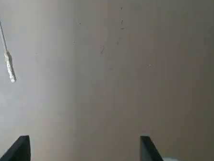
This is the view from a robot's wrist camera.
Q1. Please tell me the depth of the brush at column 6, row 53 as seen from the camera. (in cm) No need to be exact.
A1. 53 centimetres

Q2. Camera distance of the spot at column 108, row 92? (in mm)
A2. 563 millimetres

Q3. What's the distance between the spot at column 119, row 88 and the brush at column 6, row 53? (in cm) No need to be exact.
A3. 35 centimetres

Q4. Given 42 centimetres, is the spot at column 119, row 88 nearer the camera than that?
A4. nope

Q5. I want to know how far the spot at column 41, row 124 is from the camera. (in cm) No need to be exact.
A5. 58 centimetres

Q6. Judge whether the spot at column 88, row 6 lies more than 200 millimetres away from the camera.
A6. yep

